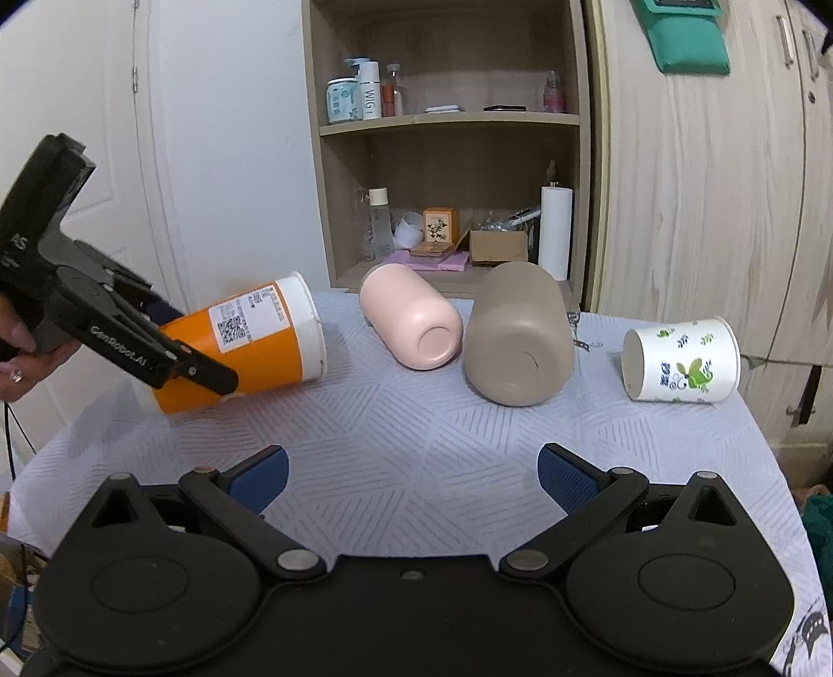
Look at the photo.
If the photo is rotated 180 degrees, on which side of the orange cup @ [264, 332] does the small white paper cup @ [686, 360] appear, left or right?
left
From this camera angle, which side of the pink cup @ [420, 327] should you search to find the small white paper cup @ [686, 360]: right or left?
right
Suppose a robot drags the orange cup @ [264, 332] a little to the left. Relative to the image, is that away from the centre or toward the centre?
away from the centre
